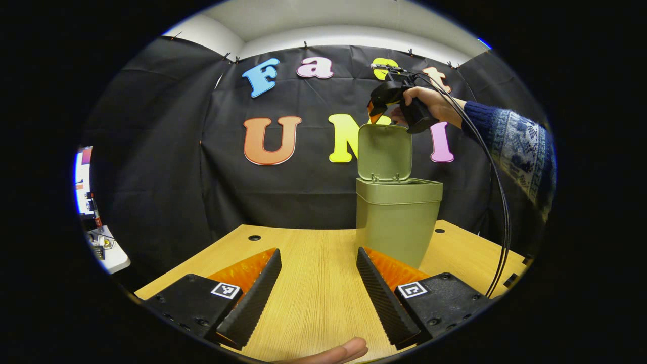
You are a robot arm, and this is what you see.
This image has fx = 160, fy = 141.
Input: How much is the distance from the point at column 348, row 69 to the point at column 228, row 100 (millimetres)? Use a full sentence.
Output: From the point at column 348, row 69 to the point at column 228, row 100 it is 754 millimeters.
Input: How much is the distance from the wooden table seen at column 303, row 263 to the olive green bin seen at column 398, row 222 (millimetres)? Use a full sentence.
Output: From the wooden table seen at column 303, row 263 to the olive green bin seen at column 398, row 222 it is 279 millimeters.
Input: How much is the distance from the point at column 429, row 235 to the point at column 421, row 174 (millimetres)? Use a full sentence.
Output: From the point at column 429, row 235 to the point at column 421, row 174 it is 602 millimeters.
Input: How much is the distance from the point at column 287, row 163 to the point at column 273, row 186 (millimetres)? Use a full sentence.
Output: From the point at column 287, row 163 to the point at column 273, row 186 it is 139 millimeters.
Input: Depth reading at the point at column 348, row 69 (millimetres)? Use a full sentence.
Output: The point at column 348, row 69 appears at a camera distance of 749 millimeters.
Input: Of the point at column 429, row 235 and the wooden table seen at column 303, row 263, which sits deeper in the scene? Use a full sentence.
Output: Of the point at column 429, row 235 and the wooden table seen at column 303, row 263, the more distant from the viewpoint is the wooden table seen at column 303, row 263.
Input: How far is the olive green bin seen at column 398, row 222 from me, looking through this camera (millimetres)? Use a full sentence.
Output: The distance between the lens and the olive green bin seen at column 398, row 222 is 291 millimeters.
